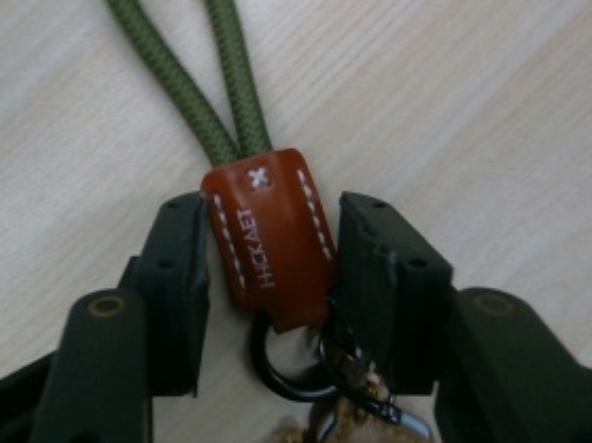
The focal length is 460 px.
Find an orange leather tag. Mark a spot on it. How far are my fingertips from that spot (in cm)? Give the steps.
Where the fingertips would meet: pixel (274, 227), depth: about 11.4 cm
Orange leather tag: pixel (268, 221), depth: about 10.0 cm
Ahead = object depth - fingertip depth = 10.0 - 11.4 = -1.4 cm
Right of the fingertips: about -0.2 cm
Down from the fingertips: about -0.2 cm
Distance = sqrt(ahead^2 + right^2 + down^2) = sqrt((-1.4)^2 + (-0.2)^2 + (-0.2)^2) = 1.4 cm
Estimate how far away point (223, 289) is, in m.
0.111
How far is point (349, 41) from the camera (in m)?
0.114
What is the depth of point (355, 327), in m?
0.086
